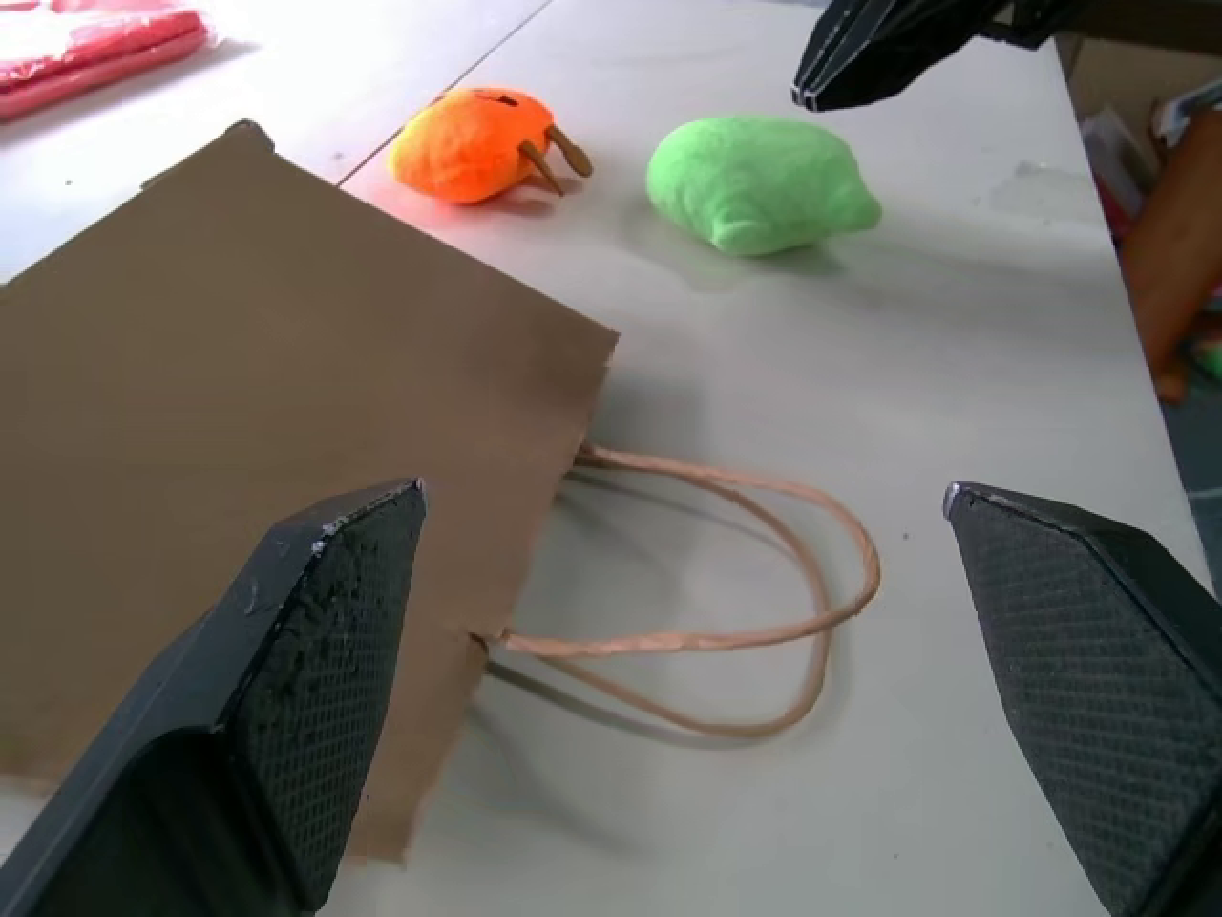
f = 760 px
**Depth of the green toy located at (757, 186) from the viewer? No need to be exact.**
roughly 33 centimeters

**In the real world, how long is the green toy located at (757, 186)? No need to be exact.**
roughly 10 centimeters

